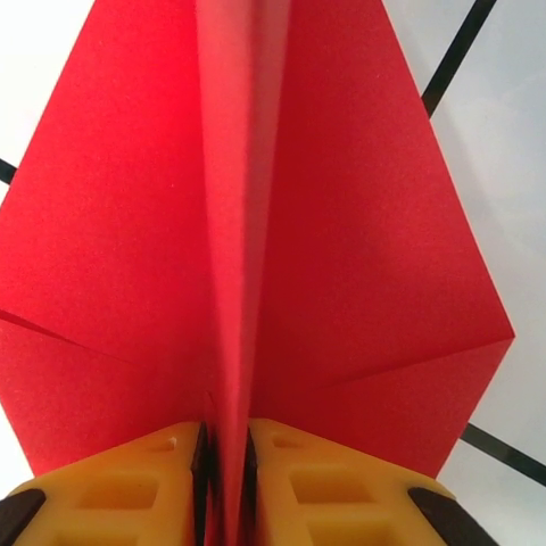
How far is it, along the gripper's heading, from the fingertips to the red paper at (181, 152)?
Looks like 23 mm.
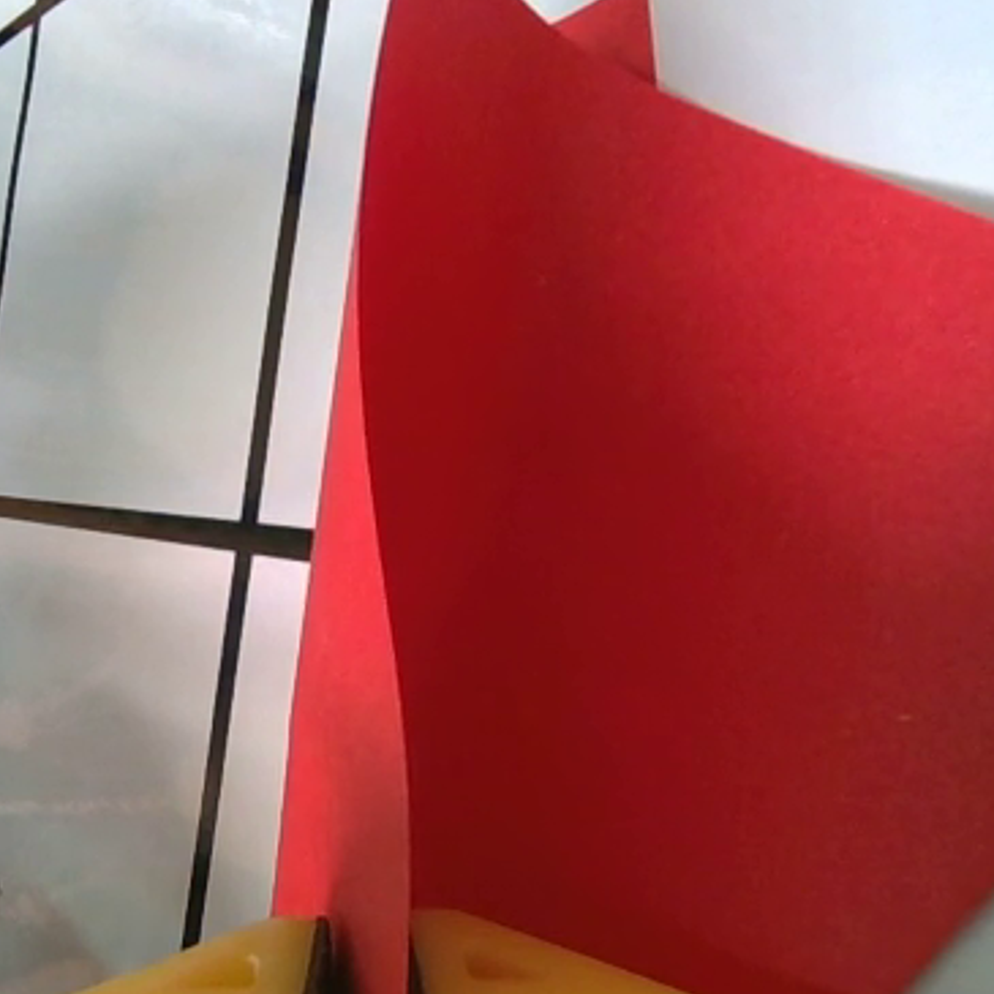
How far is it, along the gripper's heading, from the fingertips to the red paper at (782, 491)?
Looks like 8 mm.
